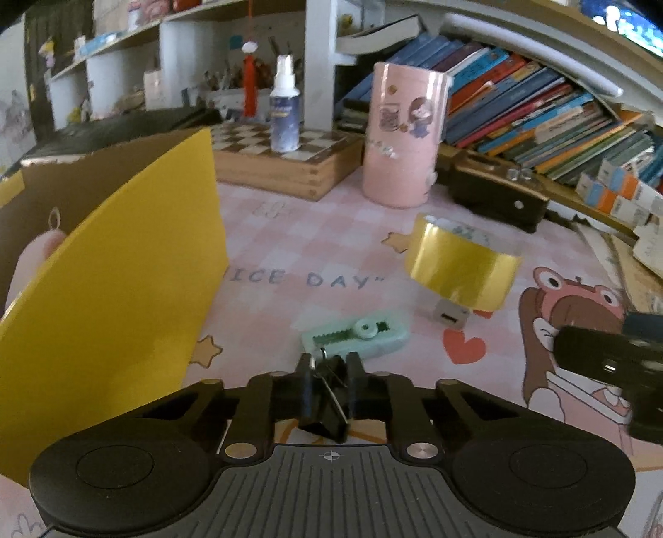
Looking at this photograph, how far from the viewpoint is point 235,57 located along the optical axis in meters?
0.631

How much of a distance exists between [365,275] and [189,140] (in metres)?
0.164

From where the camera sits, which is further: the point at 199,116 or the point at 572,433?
the point at 199,116

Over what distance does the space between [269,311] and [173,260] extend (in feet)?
0.265

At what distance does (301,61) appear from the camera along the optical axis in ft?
1.790

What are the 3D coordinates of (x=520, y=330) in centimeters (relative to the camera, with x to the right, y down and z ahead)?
(14.7, 3.5, 20.9)

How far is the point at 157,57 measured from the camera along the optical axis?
0.688m

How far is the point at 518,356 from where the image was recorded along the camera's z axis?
191 mm

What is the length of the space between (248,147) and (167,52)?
450 millimetres

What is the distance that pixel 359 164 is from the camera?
42.4 centimetres

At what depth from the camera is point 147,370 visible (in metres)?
0.127

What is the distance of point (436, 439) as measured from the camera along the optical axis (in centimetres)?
6.3

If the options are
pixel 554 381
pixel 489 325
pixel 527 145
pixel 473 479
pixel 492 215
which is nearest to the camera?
pixel 473 479

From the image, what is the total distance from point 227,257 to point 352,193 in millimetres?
183

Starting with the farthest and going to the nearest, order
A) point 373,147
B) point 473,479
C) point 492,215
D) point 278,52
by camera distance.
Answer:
point 278,52 > point 492,215 > point 373,147 > point 473,479

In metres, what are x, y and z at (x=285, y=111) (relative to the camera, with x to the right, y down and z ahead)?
(-0.052, -0.191, 0.299)

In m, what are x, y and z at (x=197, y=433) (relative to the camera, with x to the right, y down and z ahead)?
(-0.034, 0.037, 0.066)

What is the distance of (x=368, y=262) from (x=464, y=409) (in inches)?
7.67

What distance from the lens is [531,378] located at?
0.579 ft

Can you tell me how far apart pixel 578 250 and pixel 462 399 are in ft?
1.240

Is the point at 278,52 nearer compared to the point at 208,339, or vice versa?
the point at 208,339

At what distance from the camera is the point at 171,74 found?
512 millimetres

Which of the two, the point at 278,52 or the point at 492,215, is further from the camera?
the point at 278,52
